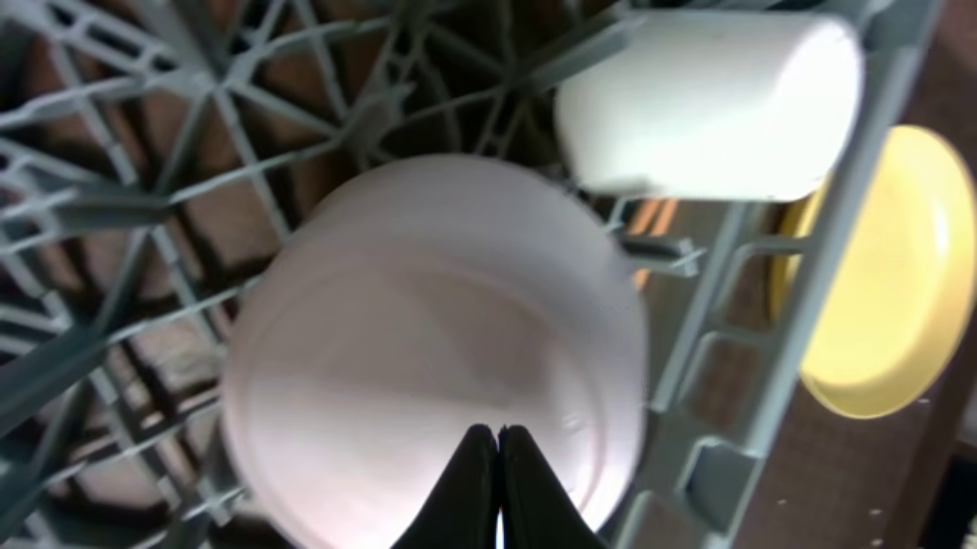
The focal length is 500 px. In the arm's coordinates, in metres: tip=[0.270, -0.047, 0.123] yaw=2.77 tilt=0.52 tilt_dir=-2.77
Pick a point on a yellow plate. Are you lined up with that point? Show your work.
Yellow plate: pixel (901, 296)
Spot straight below the gripper: (372, 320)
Offset right in the image ≈ 0.367 m
Offset up in the image ≈ -0.007 m (measured parallel to the ground, though from here the point appears above the landing spot)
Image right, in the arm's axes = (cos(yaw), sin(yaw)) = (cos(2.77), sin(2.77)) = (-0.932, 0.363)
Image up, in the arm's axes = (-sin(yaw), cos(yaw)) = (-0.363, -0.932)
Move = offset right * image right + offset up * image up = 0.367 * (-0.932, 0.363) + (-0.007) * (-0.363, -0.932) = (-0.340, 0.140) m
New position = tip + move = (0.270, -0.047) + (-0.340, 0.140) = (-0.070, 0.093) m
Distance to move = sqrt((-0.340)^2 + 0.140^2) = 0.368 m
Lined up (within 0.02 m)? 0.368 >= 0.02, so no
